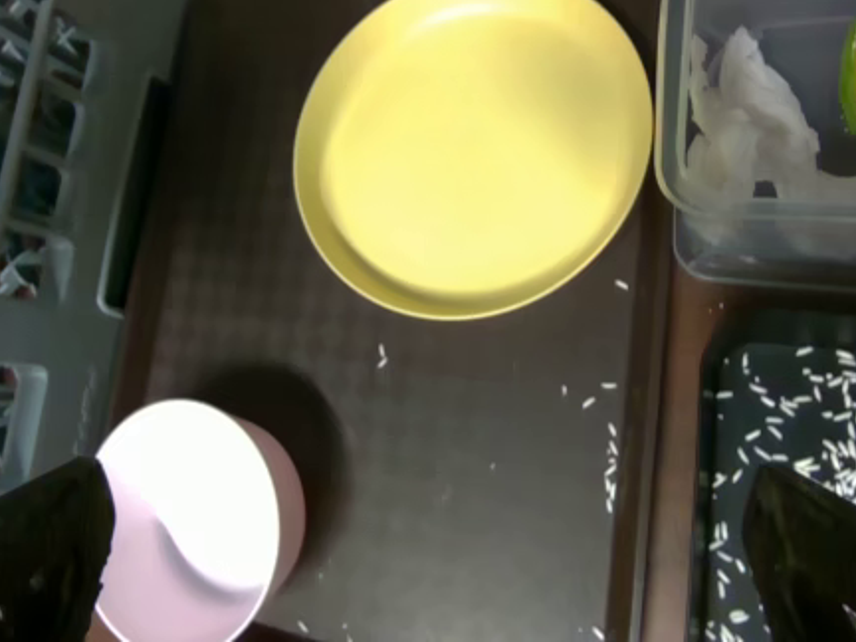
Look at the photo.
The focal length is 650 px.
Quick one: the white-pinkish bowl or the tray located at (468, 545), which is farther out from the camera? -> white-pinkish bowl
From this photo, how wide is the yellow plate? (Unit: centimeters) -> 18.9
